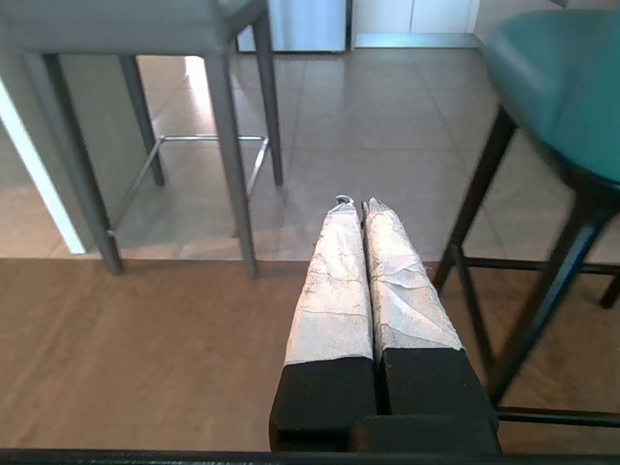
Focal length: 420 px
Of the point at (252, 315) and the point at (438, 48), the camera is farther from the point at (438, 48).
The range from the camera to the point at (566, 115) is 0.38 metres.
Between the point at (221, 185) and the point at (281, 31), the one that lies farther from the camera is the point at (281, 31).
